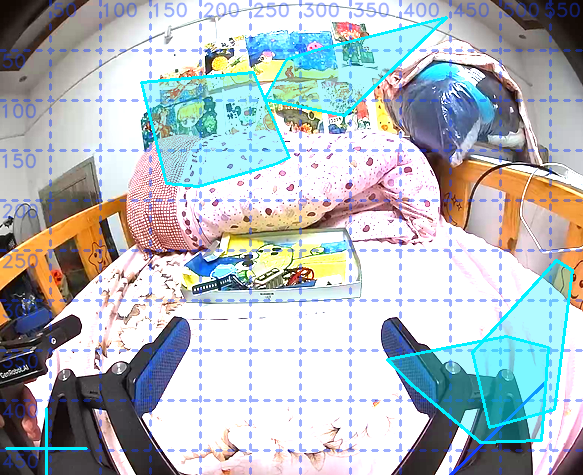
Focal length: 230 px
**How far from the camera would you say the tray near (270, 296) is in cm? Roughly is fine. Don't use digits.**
thirty-nine centimetres

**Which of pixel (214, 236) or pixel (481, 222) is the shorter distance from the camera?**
pixel (481, 222)

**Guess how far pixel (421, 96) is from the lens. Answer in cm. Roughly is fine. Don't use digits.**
forty-six centimetres

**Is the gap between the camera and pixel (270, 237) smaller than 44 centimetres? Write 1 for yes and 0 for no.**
0

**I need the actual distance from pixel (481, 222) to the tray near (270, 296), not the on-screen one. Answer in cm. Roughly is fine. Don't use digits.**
fifty-three centimetres

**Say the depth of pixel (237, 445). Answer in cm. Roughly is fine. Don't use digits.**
sixteen centimetres

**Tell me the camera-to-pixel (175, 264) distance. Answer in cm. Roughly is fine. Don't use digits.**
fifty-nine centimetres

